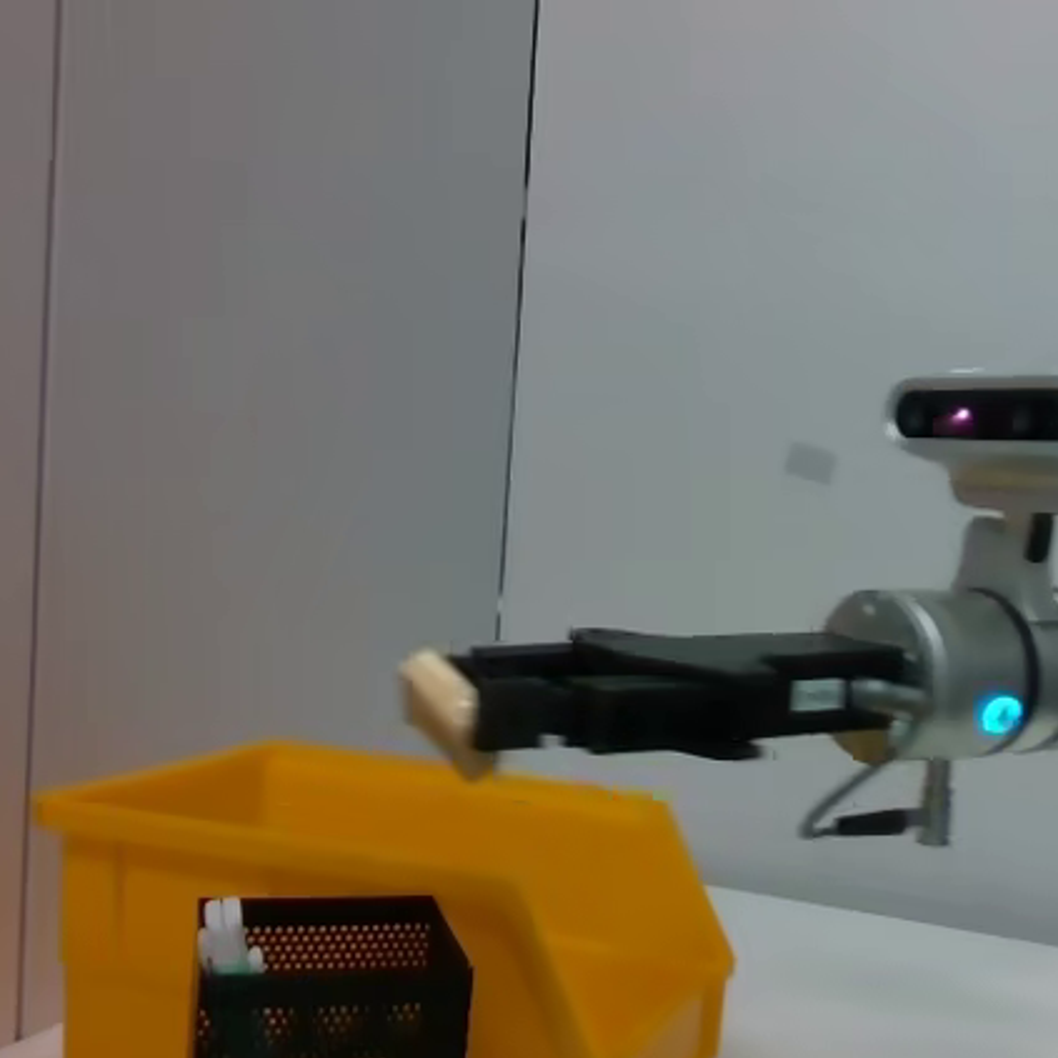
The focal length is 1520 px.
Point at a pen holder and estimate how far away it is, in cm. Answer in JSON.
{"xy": [331, 1054], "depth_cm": 40.7}
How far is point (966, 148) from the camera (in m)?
0.888
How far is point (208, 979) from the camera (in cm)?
39.4
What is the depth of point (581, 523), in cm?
97.5
